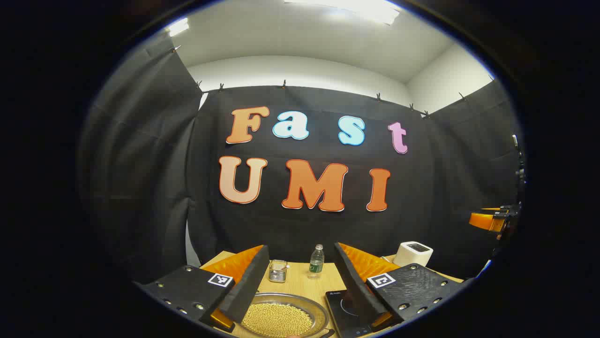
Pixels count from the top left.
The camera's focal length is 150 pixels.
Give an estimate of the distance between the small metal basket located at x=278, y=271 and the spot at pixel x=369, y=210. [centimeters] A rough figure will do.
Around 65cm
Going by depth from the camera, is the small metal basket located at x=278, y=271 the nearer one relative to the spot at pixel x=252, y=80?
Yep
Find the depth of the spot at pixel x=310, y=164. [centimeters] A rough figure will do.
Around 87cm
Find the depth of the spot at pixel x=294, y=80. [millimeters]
Around 1238mm
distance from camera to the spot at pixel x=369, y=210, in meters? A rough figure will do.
Around 0.83m
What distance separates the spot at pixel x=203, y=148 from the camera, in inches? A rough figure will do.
Around 34in
